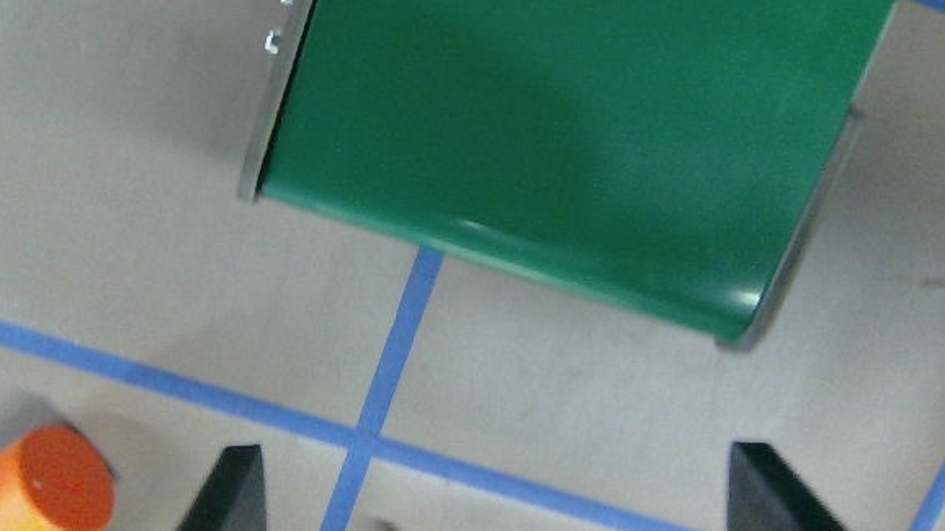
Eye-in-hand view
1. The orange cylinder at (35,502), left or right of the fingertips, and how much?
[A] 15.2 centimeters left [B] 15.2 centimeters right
A
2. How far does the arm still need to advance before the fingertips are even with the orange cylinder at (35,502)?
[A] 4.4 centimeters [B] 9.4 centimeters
B
